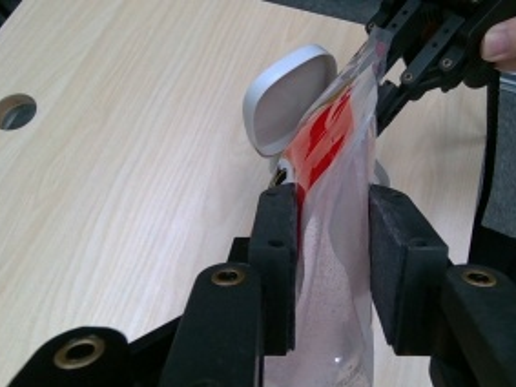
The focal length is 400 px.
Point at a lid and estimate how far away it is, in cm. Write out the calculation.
Position in the image: (292, 83)
Opposite edges: (250, 141), (317, 46)
Size in the image = sqrt((317 - 250)^2 + (141 - 46)^2) = 116 px
Physical size: about 7.4 cm
Distance from the camera = focal length * physical size / size in the image = 400 * 7.4 / 116 = 25.5 cm
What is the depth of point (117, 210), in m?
0.398
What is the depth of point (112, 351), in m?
0.061
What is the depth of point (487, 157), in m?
0.433
